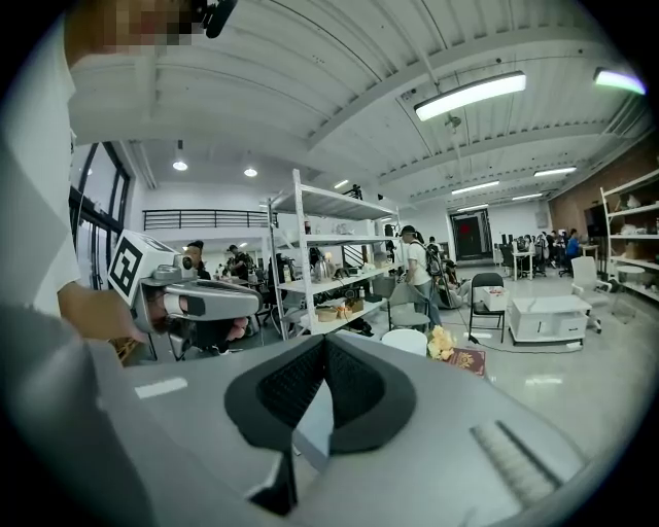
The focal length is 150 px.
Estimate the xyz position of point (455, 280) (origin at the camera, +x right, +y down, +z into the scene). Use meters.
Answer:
(2.616, 0.438, 2.611)

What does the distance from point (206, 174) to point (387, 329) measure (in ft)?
25.993

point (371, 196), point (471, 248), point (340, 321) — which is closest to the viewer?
point (340, 321)

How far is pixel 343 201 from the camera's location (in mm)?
1655

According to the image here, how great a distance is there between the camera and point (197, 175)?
4.860 metres

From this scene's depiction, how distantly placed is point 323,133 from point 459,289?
3441 millimetres

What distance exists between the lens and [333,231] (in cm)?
196.8

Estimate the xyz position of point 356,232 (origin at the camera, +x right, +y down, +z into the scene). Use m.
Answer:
(0.391, -0.342, 1.953)

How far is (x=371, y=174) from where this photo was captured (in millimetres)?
2946

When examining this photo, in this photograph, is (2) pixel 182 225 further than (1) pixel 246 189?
No

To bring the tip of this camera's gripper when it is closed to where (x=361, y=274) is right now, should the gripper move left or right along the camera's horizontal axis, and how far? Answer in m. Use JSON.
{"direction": "right", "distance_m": 0.378}

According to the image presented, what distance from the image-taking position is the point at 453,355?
18.05 inches

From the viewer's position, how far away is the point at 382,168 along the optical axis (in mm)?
2795

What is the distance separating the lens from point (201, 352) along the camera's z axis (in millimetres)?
1433

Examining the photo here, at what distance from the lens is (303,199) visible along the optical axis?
58.94 inches

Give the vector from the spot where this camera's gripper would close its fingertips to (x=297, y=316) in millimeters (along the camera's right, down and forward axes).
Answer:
(-302, 561, 1481)

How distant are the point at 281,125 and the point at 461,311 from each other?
12.974ft

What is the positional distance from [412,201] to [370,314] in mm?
3872

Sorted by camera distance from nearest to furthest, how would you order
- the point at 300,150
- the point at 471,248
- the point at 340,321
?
1. the point at 340,321
2. the point at 300,150
3. the point at 471,248

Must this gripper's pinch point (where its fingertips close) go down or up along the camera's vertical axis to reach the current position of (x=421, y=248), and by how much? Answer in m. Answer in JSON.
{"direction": "up", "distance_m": 0.187}

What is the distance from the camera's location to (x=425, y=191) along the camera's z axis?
13.214ft

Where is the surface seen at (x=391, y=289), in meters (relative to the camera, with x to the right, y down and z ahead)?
(0.917, 0.432, 2.061)

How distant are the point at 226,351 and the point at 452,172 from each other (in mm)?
5182

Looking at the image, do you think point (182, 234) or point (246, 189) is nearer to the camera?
point (182, 234)

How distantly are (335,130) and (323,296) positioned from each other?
2293 millimetres

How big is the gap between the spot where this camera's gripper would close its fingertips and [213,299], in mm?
115

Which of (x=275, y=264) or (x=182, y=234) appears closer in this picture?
(x=275, y=264)
